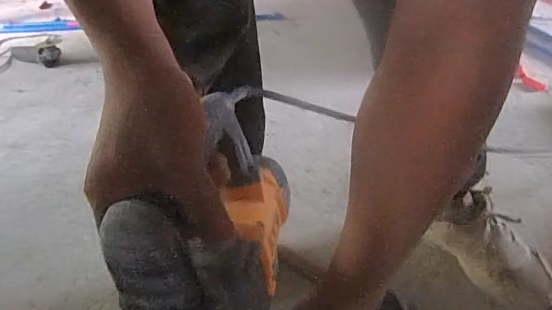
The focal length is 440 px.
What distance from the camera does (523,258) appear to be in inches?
26.62

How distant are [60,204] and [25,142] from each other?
0.344 metres

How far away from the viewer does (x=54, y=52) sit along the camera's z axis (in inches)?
62.04

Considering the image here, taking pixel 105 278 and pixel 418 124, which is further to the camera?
pixel 105 278

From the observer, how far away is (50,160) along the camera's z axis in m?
1.160

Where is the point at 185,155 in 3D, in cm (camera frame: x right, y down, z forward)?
(-5.7, 0.0, 28.7)

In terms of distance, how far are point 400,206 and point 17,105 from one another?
56.41 inches

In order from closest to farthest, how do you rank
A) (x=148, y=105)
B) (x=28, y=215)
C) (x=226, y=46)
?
(x=148, y=105) < (x=226, y=46) < (x=28, y=215)

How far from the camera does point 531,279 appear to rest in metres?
0.660

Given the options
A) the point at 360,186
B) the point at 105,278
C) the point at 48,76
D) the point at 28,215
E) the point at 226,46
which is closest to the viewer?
the point at 360,186

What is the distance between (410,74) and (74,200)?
917 millimetres

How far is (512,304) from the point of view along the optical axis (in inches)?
25.57

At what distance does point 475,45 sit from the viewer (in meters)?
0.256

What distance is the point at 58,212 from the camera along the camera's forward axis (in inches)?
39.29

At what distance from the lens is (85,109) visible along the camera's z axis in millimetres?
1342

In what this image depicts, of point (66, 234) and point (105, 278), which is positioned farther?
point (66, 234)

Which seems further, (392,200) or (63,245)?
(63,245)

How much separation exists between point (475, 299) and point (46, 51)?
1.517 meters

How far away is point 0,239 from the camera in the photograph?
955 millimetres

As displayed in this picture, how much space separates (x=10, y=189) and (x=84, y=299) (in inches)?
17.86

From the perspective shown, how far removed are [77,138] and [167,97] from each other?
1045mm

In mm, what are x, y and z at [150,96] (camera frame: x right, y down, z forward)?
(-79, -37, 289)

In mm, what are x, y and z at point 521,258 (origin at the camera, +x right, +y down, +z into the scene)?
(389, 163, 677)
